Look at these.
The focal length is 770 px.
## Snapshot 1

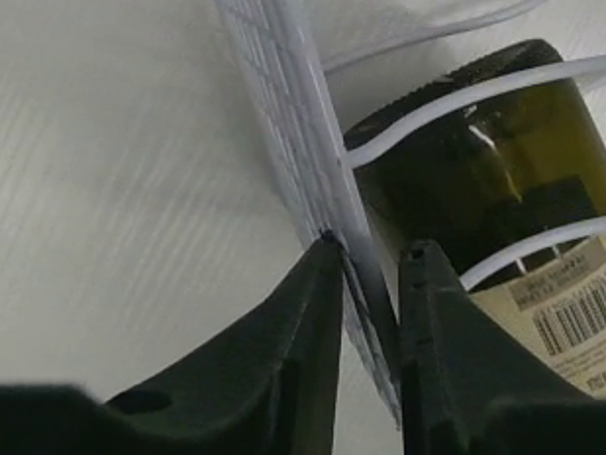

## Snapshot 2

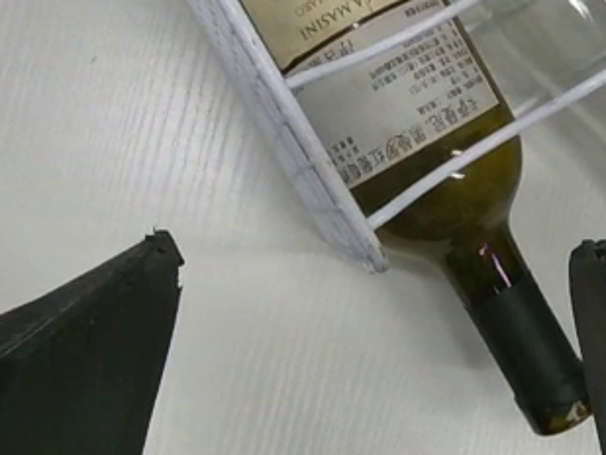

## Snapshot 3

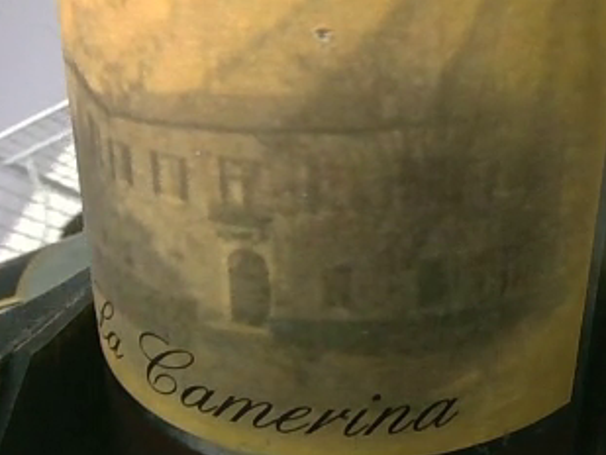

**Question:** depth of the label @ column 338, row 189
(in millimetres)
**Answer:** 73 mm.

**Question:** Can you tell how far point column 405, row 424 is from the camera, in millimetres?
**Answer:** 86 mm.

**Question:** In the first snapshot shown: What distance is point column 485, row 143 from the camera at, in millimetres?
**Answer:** 202 mm.

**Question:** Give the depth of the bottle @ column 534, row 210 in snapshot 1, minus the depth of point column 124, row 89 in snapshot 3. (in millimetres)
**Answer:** 129 mm.

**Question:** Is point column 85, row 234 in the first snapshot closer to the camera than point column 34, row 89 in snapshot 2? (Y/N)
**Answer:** Y.

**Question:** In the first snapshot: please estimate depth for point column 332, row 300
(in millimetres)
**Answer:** 114 mm.

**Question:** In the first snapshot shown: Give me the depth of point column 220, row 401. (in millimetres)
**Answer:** 78 mm.

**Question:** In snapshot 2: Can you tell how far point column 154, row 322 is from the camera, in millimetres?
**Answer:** 142 mm.

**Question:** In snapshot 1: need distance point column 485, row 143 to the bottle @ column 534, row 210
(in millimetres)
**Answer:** 23 mm.

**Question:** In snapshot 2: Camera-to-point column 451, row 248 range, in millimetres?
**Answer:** 269 mm.

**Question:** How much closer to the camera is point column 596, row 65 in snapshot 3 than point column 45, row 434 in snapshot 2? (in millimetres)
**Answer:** 28 mm.

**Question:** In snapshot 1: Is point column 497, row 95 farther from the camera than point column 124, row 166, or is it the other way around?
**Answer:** Point column 124, row 166.

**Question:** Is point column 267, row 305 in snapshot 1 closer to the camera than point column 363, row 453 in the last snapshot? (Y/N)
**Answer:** N.

